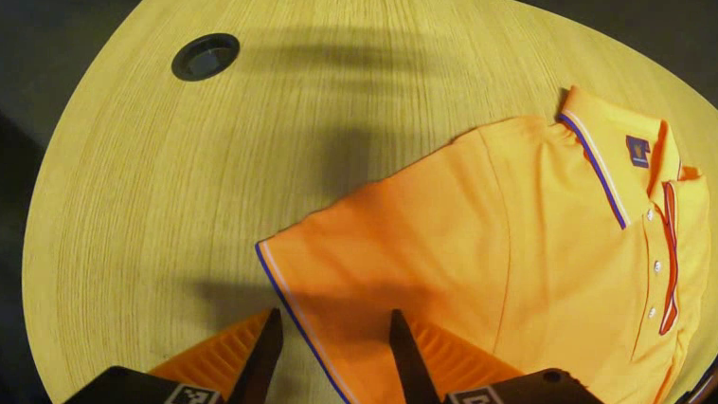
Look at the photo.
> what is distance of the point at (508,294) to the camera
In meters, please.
around 0.156 meters
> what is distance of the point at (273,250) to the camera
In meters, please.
around 0.157 meters
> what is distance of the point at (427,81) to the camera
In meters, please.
around 0.190 meters
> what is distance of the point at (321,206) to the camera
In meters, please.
around 0.165 meters
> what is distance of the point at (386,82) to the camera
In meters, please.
around 0.187 meters
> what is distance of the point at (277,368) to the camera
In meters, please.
around 0.141 meters
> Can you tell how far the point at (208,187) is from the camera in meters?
around 0.163 meters
